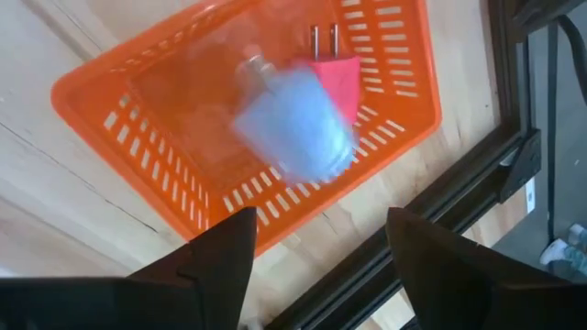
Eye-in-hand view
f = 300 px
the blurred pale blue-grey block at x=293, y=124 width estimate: 6.4 cm
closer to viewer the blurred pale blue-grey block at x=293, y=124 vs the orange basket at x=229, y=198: The blurred pale blue-grey block
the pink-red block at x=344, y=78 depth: 16.5 cm
